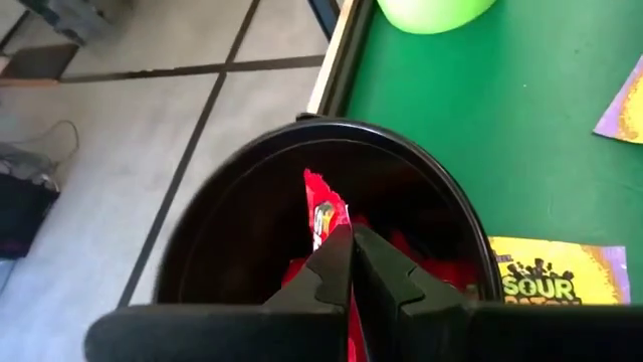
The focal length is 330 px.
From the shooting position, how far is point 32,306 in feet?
5.891

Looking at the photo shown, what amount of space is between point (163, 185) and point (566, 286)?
1.844m

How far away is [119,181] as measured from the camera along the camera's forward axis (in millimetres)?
1916

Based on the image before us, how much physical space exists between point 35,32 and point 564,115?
16.855ft

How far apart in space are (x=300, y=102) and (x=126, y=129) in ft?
4.328

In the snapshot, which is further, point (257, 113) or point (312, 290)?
point (257, 113)

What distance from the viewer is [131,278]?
1.562 m

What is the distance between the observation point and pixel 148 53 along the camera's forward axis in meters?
2.393

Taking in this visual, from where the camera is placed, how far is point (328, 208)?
139 millimetres

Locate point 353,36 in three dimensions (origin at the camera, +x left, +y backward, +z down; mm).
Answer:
(-28, -311, -141)

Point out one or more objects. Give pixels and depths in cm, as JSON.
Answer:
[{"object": "red candy packet", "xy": [324, 213], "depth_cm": 13.9}, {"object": "black bucket", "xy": [252, 171], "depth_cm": 17.4}]

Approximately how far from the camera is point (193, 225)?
16.6 centimetres

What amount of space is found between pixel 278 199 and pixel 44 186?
2632 mm

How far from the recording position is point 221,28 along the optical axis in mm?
2102

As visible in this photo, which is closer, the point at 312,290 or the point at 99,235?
the point at 312,290

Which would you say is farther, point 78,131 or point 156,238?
point 78,131

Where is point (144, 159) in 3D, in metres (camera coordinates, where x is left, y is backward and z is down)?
(1.052, -1.895, -0.143)

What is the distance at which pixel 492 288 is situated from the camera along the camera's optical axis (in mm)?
98
